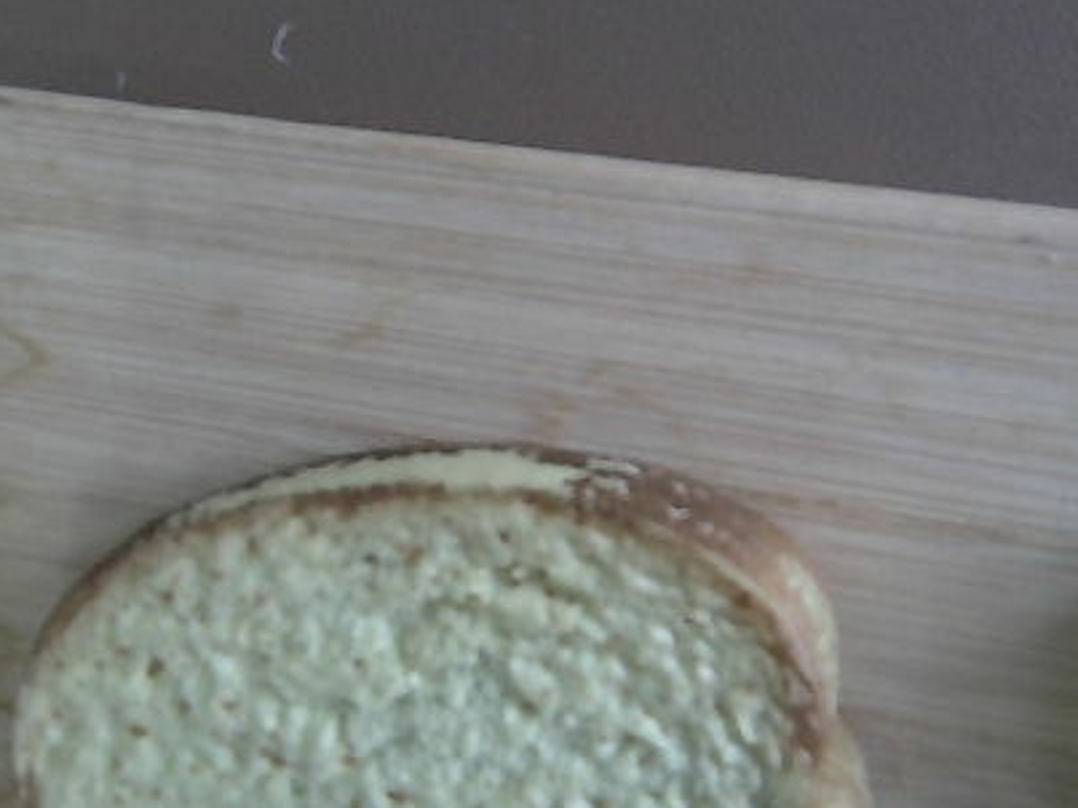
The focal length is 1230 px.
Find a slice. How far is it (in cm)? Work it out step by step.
Location: (426, 750)
Edges: (14, 729), (849, 729)
Apparent size = 849 - 14 = 835 px
True size: about 10.5 cm
Distance from the camera = focal length * true size / apparent size = 1230 * 10.5 / 835 = 15.5 cm
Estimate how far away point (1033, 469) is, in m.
0.141
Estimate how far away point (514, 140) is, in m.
0.163
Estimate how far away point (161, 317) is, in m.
0.157
